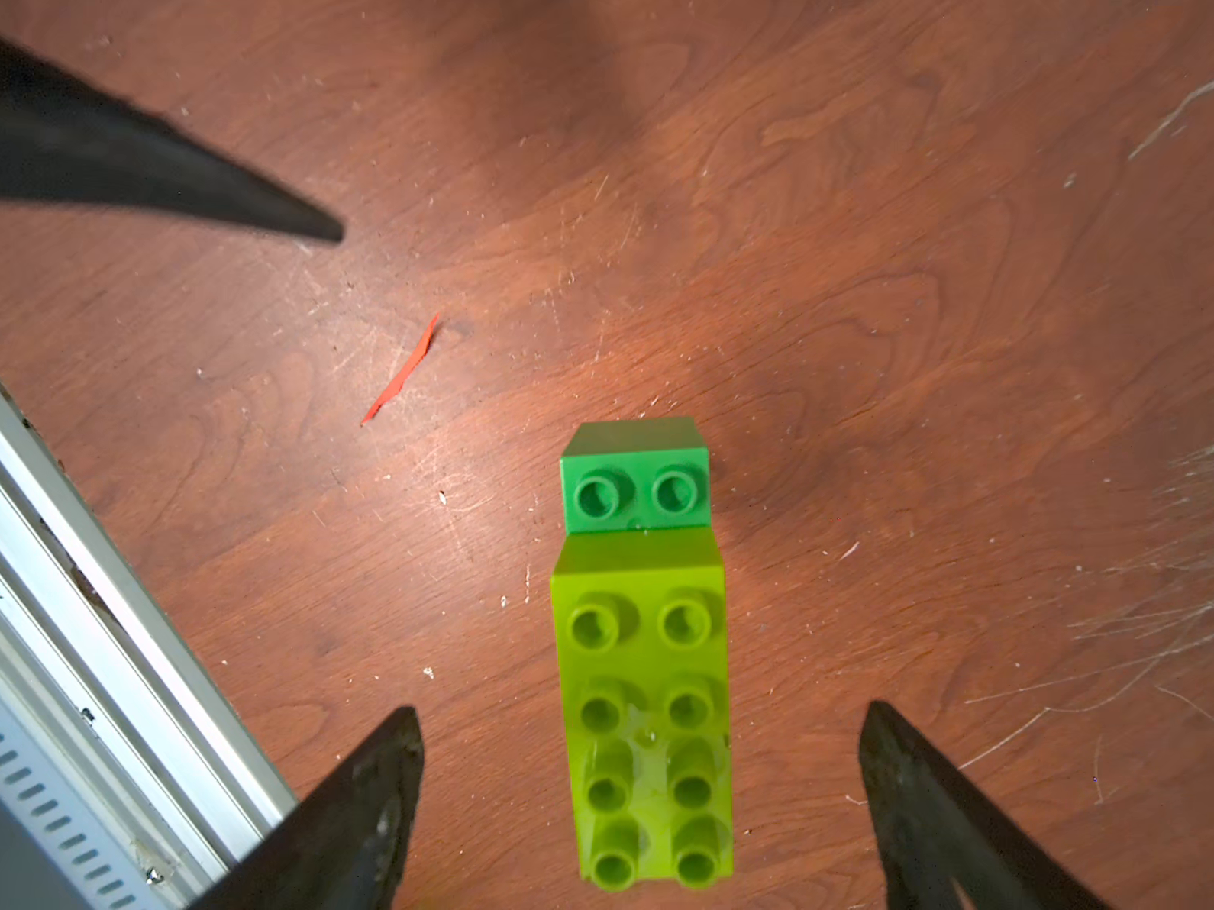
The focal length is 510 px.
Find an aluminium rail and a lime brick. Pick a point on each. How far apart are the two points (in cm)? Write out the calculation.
Aluminium rail: pixel (56, 588), depth: about 26.0 cm
Lime brick: pixel (642, 733), depth: about 10.1 cm
Difference in the image plane: about 29.8 cm
Depth difference = 26.0 - 10.1 = 15.9 cm
Distance = sqrt(difference in the image plane^2 + depth difference^2) = sqrt(29.8^2 + 15.9^2) = 33.8 cm
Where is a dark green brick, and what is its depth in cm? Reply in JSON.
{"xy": [635, 487], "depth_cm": 11.1}
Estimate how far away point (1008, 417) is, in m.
0.245
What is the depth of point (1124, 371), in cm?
24.1
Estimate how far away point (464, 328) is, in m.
0.233
